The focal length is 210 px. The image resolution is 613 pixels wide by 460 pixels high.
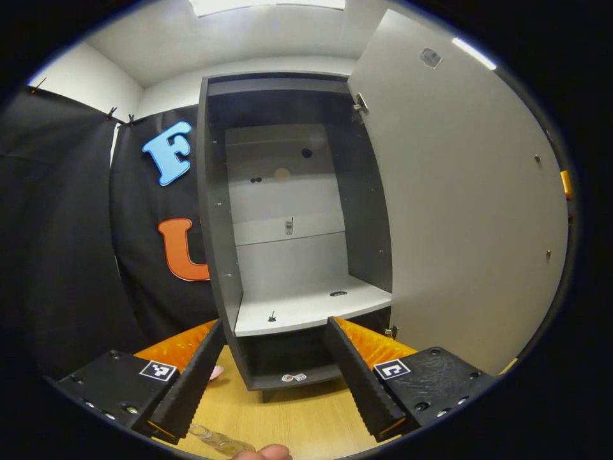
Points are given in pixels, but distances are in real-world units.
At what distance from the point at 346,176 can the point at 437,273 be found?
0.391m

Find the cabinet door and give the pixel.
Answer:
(466, 210)

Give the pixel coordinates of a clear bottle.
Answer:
(221,439)

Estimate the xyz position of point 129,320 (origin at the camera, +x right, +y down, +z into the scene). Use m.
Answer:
(-0.752, 0.456, 0.553)

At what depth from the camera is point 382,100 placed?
0.313m

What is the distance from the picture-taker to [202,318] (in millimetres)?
696

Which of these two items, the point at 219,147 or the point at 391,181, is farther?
the point at 219,147

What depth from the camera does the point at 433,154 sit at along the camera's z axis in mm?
252

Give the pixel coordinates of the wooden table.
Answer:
(294, 416)

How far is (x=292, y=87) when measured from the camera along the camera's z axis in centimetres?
36.9

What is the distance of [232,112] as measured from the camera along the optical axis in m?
0.437

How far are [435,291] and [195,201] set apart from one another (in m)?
0.859

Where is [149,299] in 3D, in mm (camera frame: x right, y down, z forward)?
(-669, 346, 645)

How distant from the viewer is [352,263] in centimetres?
60.1

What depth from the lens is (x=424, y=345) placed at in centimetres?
27.3

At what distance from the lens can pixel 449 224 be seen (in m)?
0.248

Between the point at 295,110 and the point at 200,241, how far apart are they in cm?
63.8

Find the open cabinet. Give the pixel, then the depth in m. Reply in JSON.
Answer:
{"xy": [287, 210], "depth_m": 0.595}

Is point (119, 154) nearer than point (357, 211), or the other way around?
point (357, 211)

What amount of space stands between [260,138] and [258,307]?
0.557 m

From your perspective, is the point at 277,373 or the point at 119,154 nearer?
the point at 277,373
